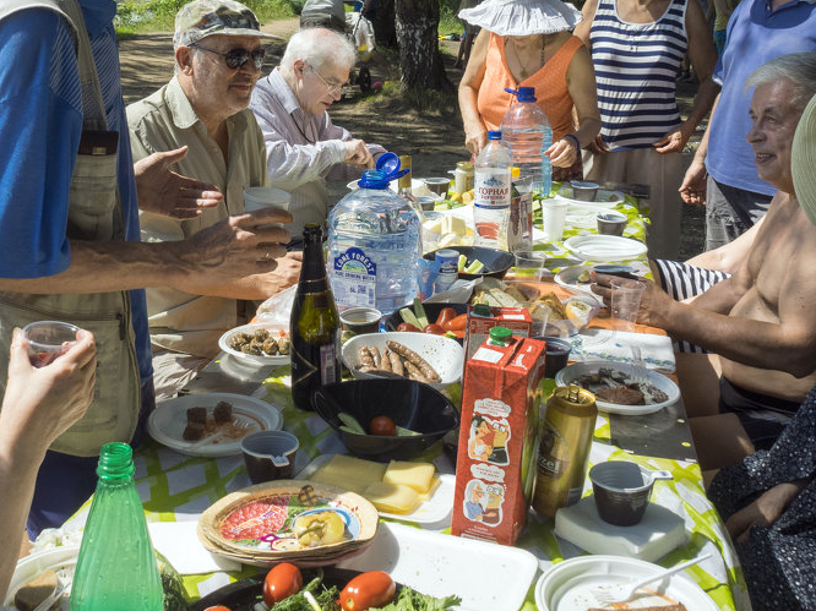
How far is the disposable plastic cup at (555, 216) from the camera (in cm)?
366.4
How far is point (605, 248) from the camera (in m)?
3.52
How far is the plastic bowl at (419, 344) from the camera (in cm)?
233.6
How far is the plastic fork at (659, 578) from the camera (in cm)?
142.0
